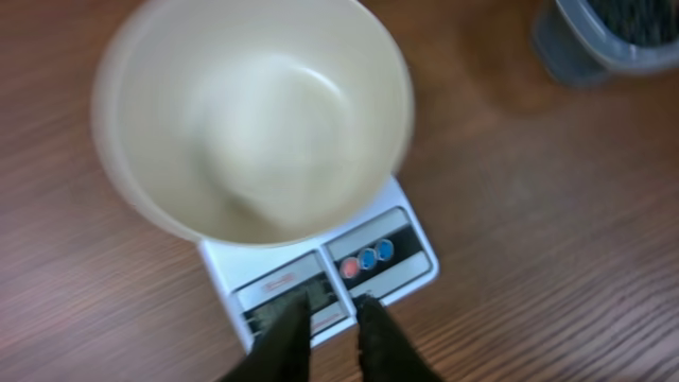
- How far away from the viewer does the white scale at (x=366, y=260) sit? Use mm. Roughly is fine. Tell me briefly.
- Roughly 259 mm from the viewpoint.
- What's farther from the viewpoint: the surface at (x=474, y=16) or the surface at (x=620, y=339)? Tell me briefly.
- That's the surface at (x=474, y=16).
- What's the camera's distance to the empty white bowl at (x=256, y=118)? Use mm. Roughly is fine. Tell me briefly.
- 255 mm from the camera.
- I want to know how far the surface at (x=232, y=320) is from the camera. Use mm. Roughly is fine. Tell me briefly.
- Close to 261 mm.
- depth of the surface at (x=244, y=156)
Use mm. Roughly is fine. Tell me briefly.
- Looks like 248 mm.
- What distance is the surface at (x=612, y=316) from the camera at? Use mm. Roughly is fine. Tell me briefly.
- I'd estimate 285 mm.
- Estimate the real-world distance between the surface at (x=232, y=320) and the white scale at (x=366, y=260). Use mm. Roughly is fine. Tell me briefly.
- It's about 112 mm.
